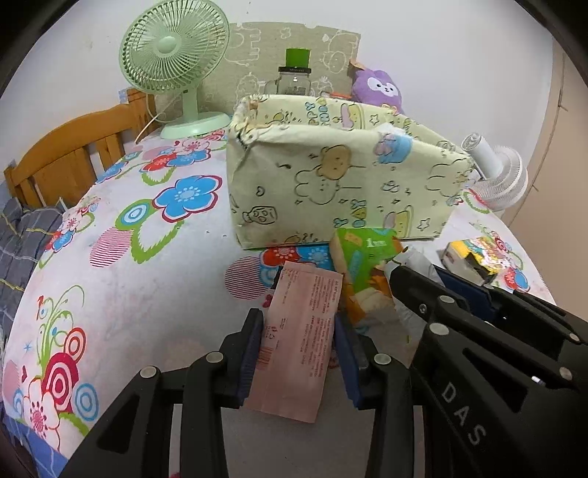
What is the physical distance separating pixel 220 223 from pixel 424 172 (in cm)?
17.9

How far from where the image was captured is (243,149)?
0.354 ft

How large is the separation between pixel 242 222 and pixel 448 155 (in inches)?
6.39

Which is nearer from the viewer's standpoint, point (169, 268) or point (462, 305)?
point (462, 305)

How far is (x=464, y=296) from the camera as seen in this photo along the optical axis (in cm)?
9.6

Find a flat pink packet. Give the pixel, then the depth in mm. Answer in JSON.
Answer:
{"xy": [298, 342], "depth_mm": 110}

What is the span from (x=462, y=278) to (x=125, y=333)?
0.718 feet

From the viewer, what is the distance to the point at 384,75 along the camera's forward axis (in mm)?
436

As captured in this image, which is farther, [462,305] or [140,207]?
[140,207]

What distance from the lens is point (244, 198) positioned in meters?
0.135

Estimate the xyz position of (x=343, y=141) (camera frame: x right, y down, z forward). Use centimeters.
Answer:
(2.7, -6.5, 11.5)

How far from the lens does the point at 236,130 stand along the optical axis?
10.4 cm

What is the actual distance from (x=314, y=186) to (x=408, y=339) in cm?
12.1

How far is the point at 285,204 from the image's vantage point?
143 mm

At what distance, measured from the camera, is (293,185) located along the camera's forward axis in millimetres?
133

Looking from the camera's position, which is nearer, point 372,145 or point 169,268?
point 372,145

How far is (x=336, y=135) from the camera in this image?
112 mm

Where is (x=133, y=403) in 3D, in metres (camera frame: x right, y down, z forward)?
(-0.053, 0.047, 0.047)
